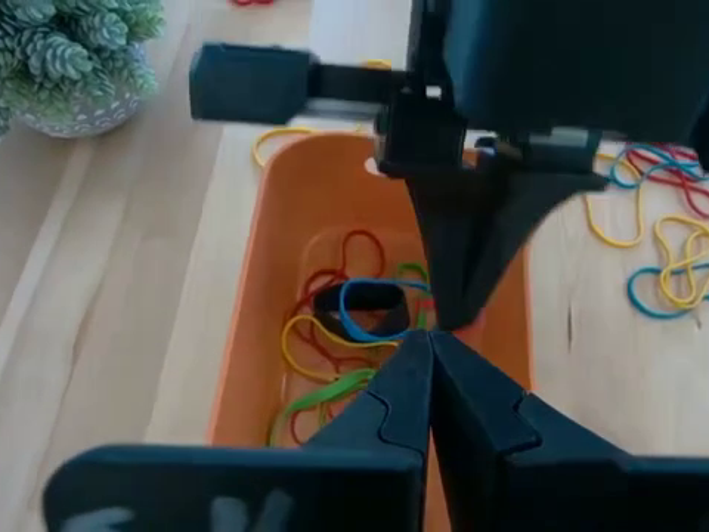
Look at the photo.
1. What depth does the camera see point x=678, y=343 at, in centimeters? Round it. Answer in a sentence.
The distance from the camera to point x=678, y=343 is 29 centimeters.
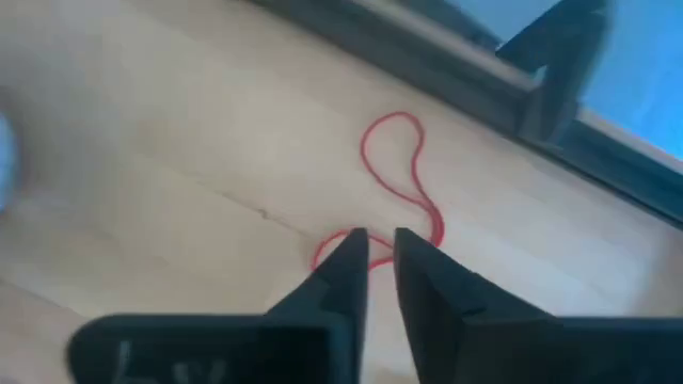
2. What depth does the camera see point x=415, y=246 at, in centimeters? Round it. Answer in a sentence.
The distance from the camera to point x=415, y=246 is 9 centimeters.
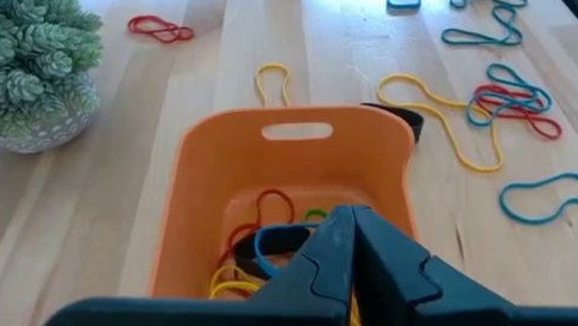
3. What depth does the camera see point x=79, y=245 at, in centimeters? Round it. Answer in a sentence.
The distance from the camera to point x=79, y=245 is 28 centimeters.
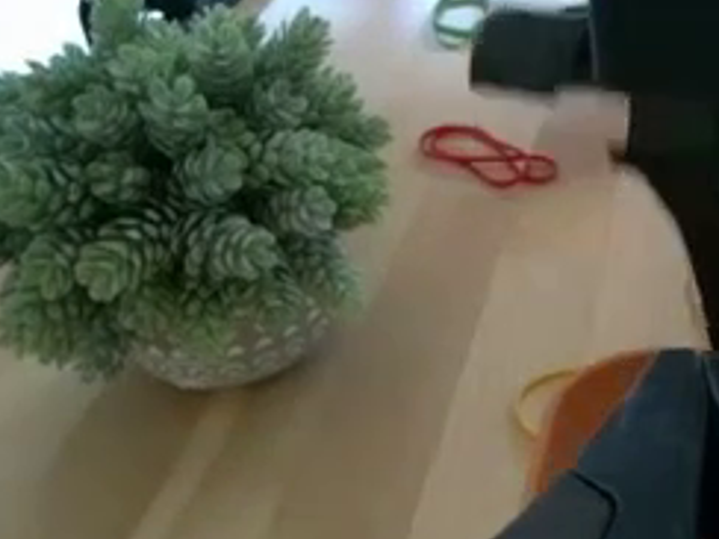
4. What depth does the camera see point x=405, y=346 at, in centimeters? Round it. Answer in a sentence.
The distance from the camera to point x=405, y=346 is 40 centimeters.
